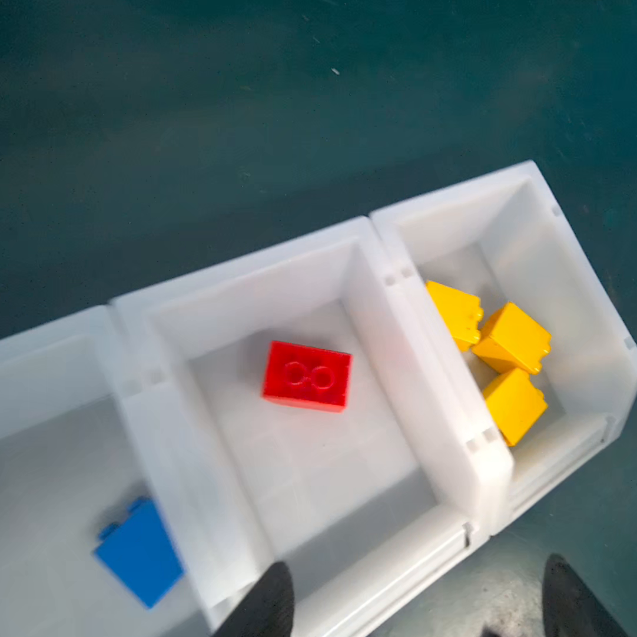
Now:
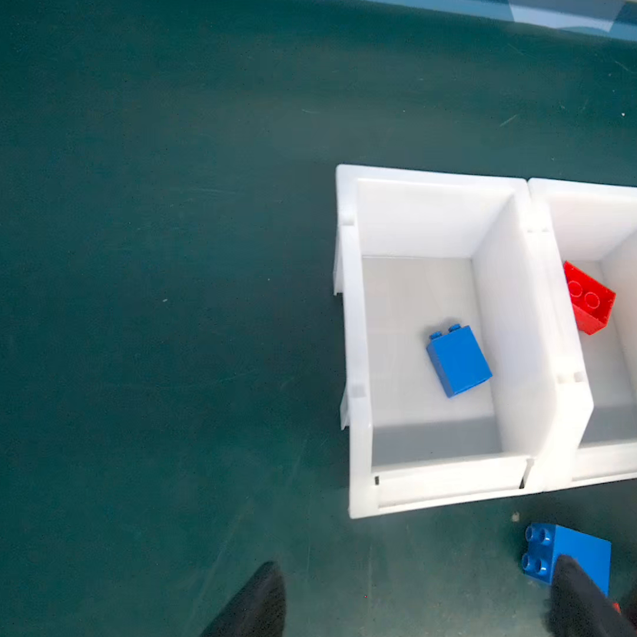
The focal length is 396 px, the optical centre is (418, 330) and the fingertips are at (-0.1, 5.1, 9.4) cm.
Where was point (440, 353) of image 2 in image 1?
[116, 556]
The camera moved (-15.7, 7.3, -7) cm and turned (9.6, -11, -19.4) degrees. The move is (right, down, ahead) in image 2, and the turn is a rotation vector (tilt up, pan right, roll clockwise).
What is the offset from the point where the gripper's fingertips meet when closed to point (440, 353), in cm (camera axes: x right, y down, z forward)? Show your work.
Match in image 1: (116, 556)
Lens distortion: small
With the camera's turn undone = (116, 556) rotated by (-9.6, 11, 19.4) degrees = (139, 512)
Parallax in x = 139 - 440 = -301 px
Pixels from centre = 139 - 418 = -279 px
Depth = (focal length · move right - pixels from centre · move ahead) / parallax = (396 · (-15.7) - (-279) · (-7)) / (-301) = (-6217.2 - 1953) / (-301) = -8170.2 / (-301) = 27.1 cm
Right of the camera = (x - centre x) · depth / focal length = (440 - 418) · 27.1 / 396 = 1.5 cm
Down from the camera = (y - centre y) · depth / focal length = (353 - 330) · 27.1 / 396 = 1.6 cm
From the fingertips = (right, down, depth) - fingertips = (1.5, 1.6, 27.1) - (-0.1, 5.1, 9.4) = (1.6, -3.5, 17.7) cm
If I closed now, would that point be between the fingertips? no
